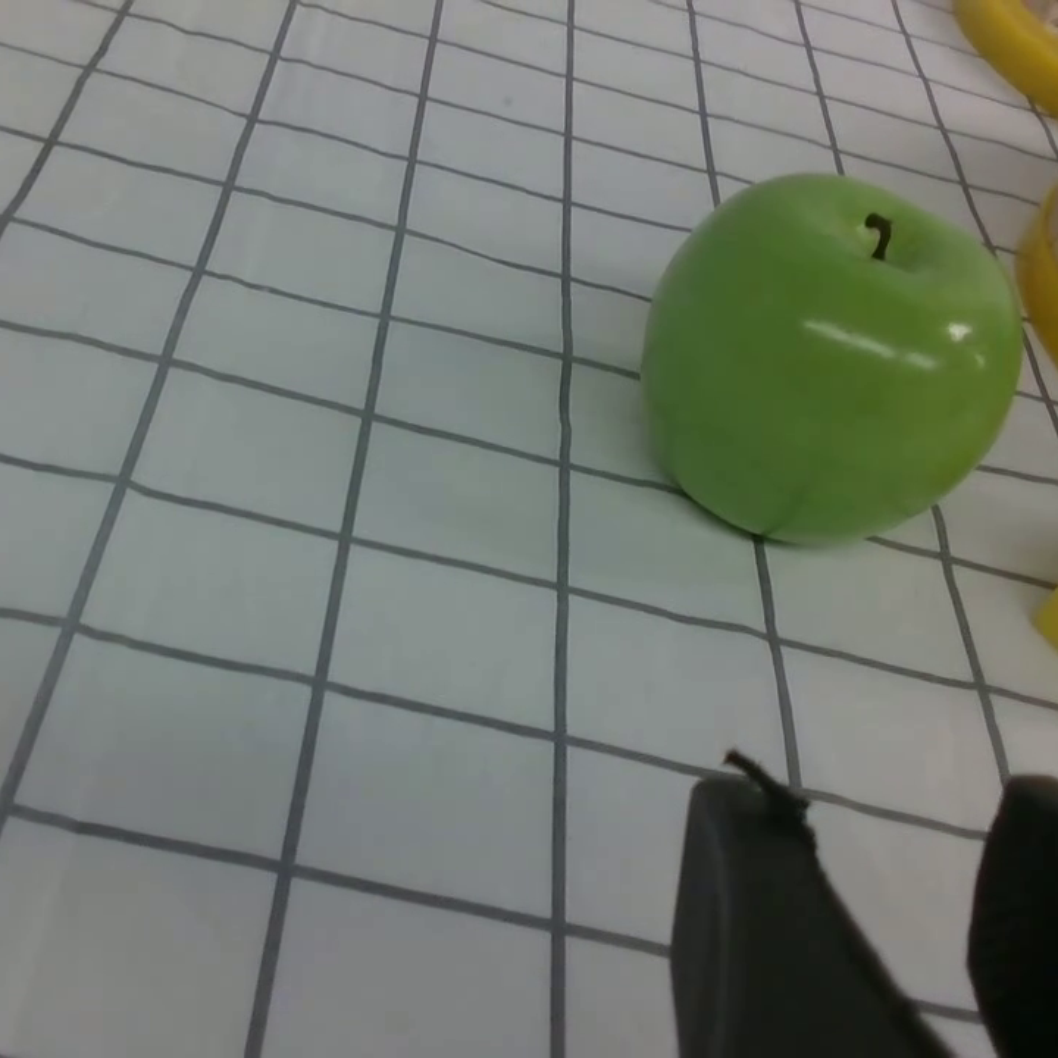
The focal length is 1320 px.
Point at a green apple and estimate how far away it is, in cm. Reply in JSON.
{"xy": [835, 313], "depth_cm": 27.0}
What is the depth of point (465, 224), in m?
0.385
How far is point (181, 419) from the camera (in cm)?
29.8
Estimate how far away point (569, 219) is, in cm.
40.1
